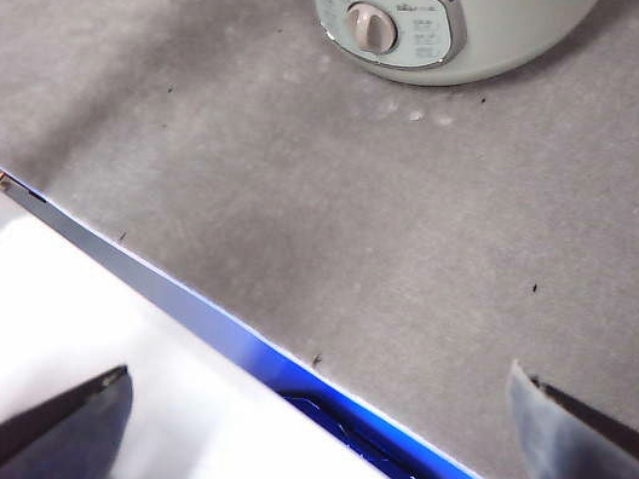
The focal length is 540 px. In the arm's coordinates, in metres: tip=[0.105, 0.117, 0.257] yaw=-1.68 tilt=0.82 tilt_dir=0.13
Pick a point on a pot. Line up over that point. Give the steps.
Pot: pixel (444, 28)
Spot straight below the gripper: (418, 468)
Error right in the picture ~ 0.040 m
Error up in the picture ~ 0.272 m
Picture right, in the arm's axes = (cos(yaw), sin(yaw)) = (cos(-1.68), sin(-1.68)) = (-0.109, -0.994)
Picture up, in the arm's axes = (-sin(yaw), cos(yaw)) = (0.994, -0.109)
Move = error right * picture right + error up * picture up = 0.040 * (-0.109, -0.994) + 0.272 * (0.994, -0.109) = (0.266, -0.069) m
Goal = tip + move = (0.105, 0.117) + (0.266, -0.069) = (0.371, 0.048) m
Distance to move = sqrt(0.266**2 + (-0.069)**2) = 0.275 m
Lined up already (within 0.02 m)? 0.275 >= 0.02, so no
